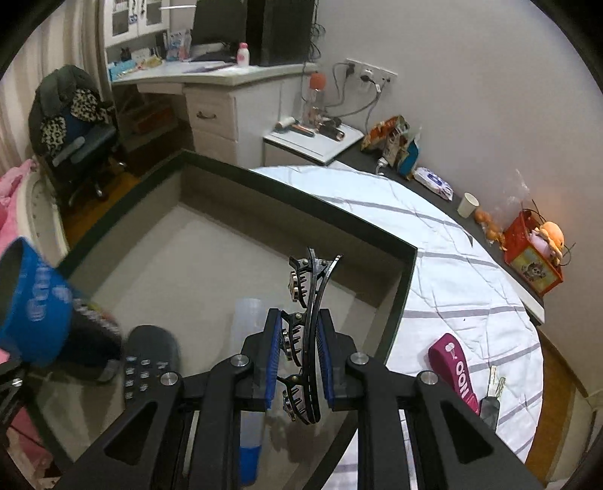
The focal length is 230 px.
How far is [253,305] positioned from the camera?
157mm

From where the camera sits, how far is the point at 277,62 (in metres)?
0.670

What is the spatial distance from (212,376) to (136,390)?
0.323 ft

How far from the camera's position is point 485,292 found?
0.668ft

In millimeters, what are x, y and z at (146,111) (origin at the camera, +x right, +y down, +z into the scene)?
(-1311, -1272, 1395)

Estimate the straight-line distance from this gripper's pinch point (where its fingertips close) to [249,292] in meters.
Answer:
0.063

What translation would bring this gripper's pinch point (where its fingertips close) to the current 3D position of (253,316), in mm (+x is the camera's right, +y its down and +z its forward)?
(-31, 3, 23)

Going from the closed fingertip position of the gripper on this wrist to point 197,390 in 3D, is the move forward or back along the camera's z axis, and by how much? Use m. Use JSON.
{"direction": "back", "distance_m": 0.064}

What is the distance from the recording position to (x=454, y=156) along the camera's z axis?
75.0 centimetres

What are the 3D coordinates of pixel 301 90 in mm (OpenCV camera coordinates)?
(21, -754, 849)

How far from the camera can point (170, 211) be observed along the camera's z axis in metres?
0.218

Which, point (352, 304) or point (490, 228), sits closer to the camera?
point (352, 304)

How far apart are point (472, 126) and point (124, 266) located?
1.096 meters

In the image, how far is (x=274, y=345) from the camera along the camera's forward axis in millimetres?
88

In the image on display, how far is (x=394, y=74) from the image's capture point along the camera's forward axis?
26.30 inches

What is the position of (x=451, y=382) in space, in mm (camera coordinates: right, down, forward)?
(128, 103, 140)

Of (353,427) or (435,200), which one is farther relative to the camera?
(435,200)

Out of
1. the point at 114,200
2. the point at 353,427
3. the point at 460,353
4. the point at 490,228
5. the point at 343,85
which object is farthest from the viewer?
the point at 114,200

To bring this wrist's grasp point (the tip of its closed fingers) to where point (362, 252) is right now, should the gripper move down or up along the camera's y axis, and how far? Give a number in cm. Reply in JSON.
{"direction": "up", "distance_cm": 4.1}

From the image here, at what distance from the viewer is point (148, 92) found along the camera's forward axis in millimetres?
778

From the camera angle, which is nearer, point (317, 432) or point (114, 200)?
point (317, 432)

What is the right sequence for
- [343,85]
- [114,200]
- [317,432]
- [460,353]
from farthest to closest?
[114,200], [343,85], [460,353], [317,432]

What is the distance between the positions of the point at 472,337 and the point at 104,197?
1.861 meters

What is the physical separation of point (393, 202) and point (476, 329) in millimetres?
178

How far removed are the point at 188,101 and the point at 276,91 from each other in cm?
36.2

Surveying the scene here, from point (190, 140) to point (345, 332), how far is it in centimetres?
199.2

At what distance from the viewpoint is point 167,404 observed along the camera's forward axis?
5.2 centimetres
